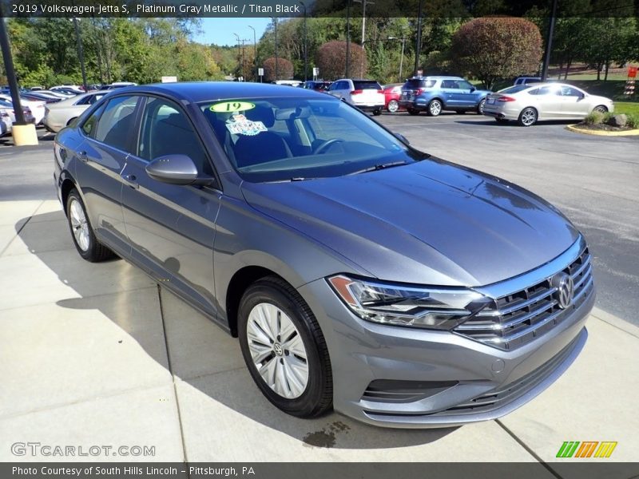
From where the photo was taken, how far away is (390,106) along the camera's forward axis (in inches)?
1002

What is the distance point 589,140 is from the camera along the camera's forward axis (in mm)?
14531

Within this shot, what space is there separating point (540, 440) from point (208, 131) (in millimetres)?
2492

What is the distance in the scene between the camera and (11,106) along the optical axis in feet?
59.8

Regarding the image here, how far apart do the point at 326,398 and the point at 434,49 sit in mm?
72691

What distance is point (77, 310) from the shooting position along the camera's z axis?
3.87 m

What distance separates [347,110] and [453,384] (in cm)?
258

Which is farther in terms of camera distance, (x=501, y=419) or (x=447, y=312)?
(x=501, y=419)

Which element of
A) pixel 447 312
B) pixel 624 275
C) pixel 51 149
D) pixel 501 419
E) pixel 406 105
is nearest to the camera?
pixel 447 312

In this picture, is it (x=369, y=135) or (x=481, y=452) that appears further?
(x=369, y=135)

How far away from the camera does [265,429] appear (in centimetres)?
259

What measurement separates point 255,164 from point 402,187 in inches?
34.3

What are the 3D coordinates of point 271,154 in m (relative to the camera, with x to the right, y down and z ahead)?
(-0.29, -0.53, 3.14)

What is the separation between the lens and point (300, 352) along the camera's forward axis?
2.41m

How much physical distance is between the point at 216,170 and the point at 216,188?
109 millimetres

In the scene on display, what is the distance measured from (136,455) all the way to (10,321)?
1.93 metres

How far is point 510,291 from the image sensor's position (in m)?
2.17

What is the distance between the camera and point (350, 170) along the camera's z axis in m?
3.14

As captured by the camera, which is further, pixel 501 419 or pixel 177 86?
pixel 177 86

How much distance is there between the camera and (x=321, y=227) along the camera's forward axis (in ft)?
7.86

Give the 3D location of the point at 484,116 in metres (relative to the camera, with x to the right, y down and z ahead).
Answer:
(7.78, -5.82, 23.91)

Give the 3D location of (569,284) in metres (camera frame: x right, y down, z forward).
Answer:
(1.20, 0.22, 2.43)

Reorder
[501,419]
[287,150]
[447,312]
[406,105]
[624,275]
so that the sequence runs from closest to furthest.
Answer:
[447,312] → [501,419] → [287,150] → [624,275] → [406,105]
